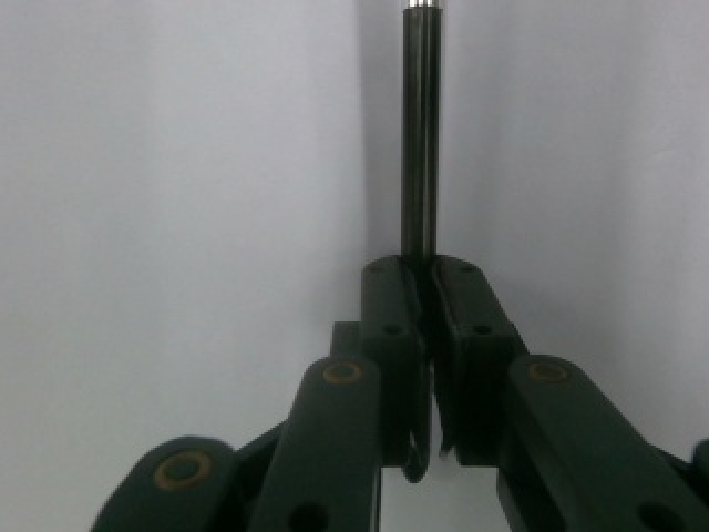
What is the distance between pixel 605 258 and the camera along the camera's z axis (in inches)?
4.43

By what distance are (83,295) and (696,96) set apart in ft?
0.485

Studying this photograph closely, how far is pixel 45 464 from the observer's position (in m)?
0.120

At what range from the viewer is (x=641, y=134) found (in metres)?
0.107

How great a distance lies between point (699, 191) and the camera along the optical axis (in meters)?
0.110

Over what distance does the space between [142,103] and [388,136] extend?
5.3cm

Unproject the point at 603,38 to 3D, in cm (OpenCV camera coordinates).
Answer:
(5.5, -5.0, 10.4)

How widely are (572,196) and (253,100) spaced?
75mm

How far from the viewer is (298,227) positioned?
0.361ft

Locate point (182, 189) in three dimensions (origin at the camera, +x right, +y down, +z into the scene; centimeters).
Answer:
(-3.8, -1.7, 10.8)

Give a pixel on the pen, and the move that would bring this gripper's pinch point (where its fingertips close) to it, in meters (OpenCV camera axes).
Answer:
[419,134], offset (-0.002, -0.031, -0.030)

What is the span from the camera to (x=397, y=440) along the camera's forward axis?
0.076m

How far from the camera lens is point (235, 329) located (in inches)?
4.50

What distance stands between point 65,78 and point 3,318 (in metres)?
0.056

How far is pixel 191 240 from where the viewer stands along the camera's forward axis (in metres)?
0.110
